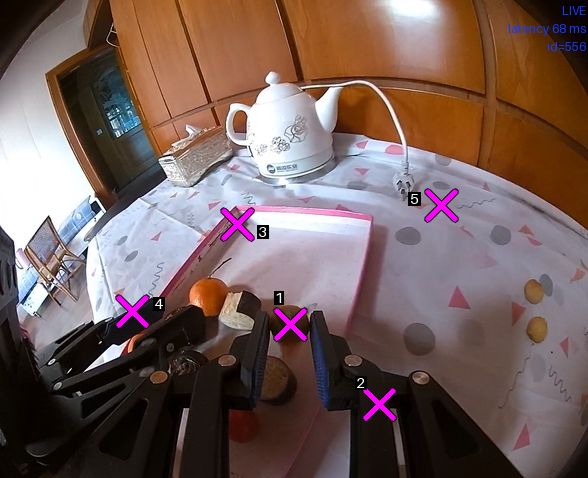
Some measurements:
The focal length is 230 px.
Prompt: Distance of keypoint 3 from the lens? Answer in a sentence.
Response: It's roughly 31.3 centimetres from the lens.

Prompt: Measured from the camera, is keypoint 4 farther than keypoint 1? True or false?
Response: true

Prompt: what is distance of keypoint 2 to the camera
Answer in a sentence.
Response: The camera is 5.4 centimetres from keypoint 2.

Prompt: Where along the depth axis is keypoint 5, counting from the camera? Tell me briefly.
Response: Maybe 25.7 centimetres.

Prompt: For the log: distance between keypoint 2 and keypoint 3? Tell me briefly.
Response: Somewhere around 29.1 centimetres.

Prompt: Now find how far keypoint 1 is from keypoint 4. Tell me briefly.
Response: roughly 12.2 centimetres

